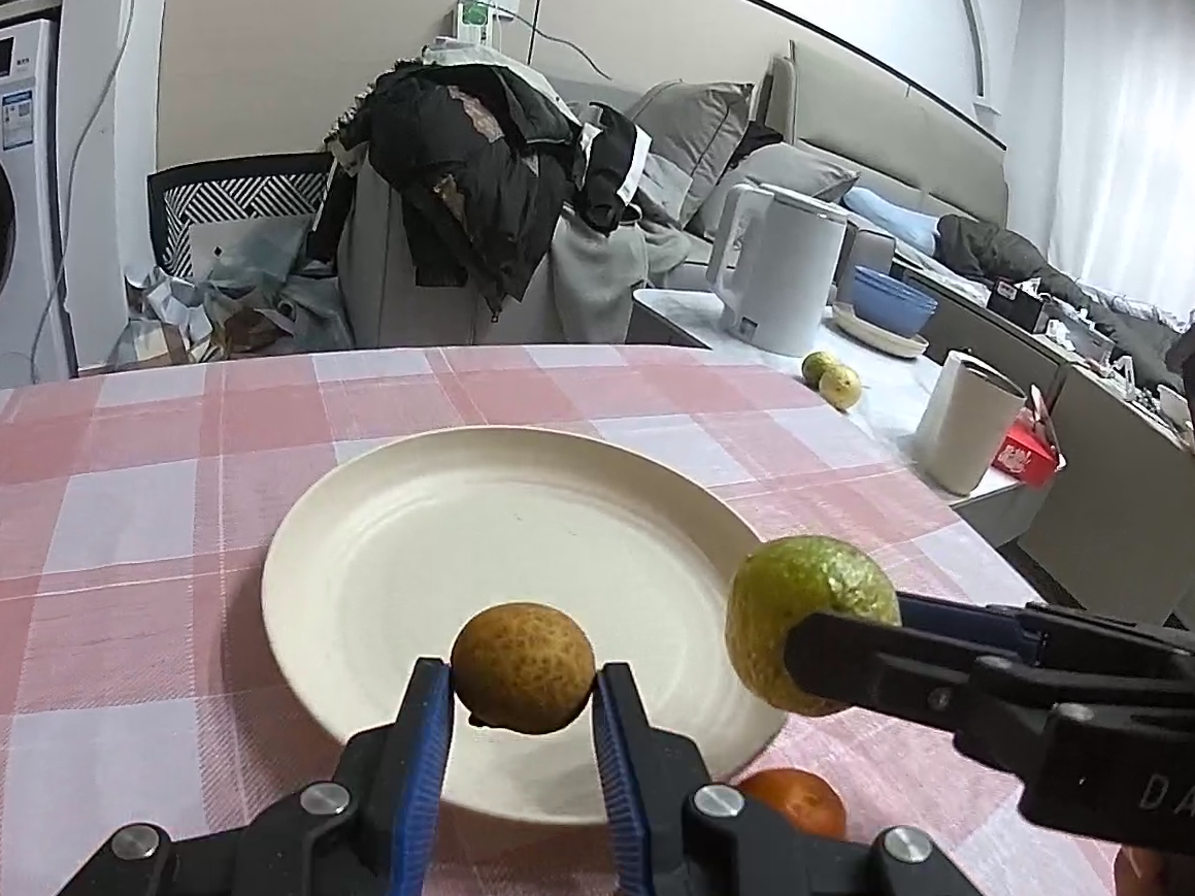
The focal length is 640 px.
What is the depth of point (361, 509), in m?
0.31
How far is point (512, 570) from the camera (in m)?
0.31
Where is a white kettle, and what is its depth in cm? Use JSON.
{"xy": [777, 280], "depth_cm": 93.1}
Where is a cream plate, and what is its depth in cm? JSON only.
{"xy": [437, 528], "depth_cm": 32.2}
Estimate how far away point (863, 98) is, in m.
2.18
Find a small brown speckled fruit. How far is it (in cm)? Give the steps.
Pixel: (522, 665)
Endpoints: (510, 730), (534, 602)
Size in the image = sqrt((534 - 510)^2 + (730 - 602)^2) = 130 px
True size ≈ 2.8 cm
Depth = focal length * true size / size in the image = 640 * 2.8 / 130 = 13.8 cm
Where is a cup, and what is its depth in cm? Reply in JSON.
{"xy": [968, 420], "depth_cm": 65.4}
